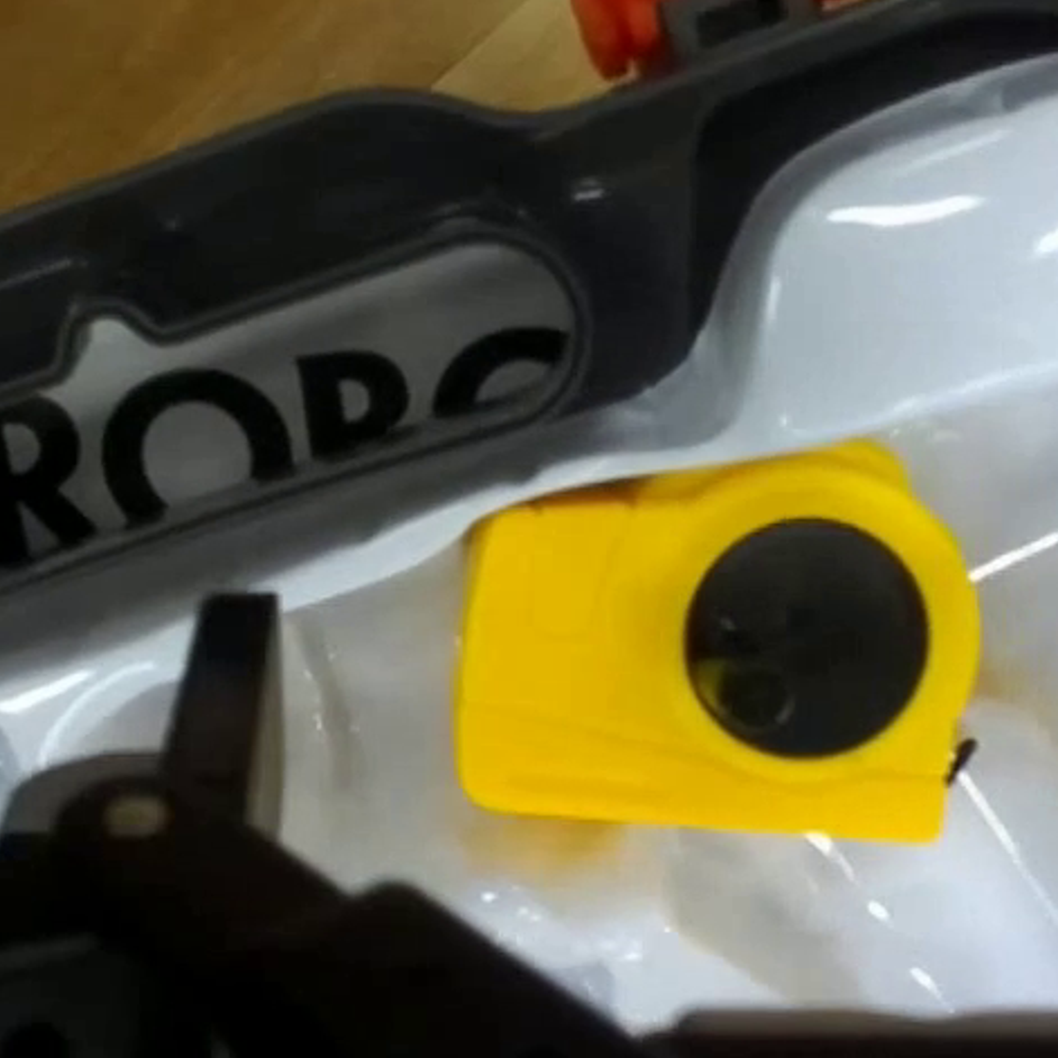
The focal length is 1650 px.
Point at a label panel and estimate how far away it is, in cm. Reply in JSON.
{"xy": [201, 434], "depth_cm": 24.5}
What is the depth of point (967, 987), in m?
0.251
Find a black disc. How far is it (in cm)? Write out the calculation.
Position in the image: (719, 648)
Opposite edges: (686, 639), (931, 639)
Apparent size = 931 - 686 = 245 px
True size: about 3.1 cm
Depth = focal length * true size / apparent size = 1650 * 3.1 / 245 = 20.9 cm
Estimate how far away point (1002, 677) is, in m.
0.225
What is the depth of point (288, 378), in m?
0.243
